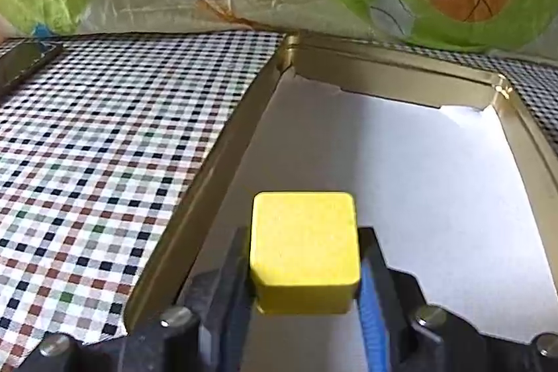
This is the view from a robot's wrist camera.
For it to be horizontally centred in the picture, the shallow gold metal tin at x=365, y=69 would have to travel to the left.
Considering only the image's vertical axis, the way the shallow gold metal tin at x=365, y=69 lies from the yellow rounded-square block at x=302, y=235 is up.
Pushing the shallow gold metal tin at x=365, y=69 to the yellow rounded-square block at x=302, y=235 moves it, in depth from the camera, closer
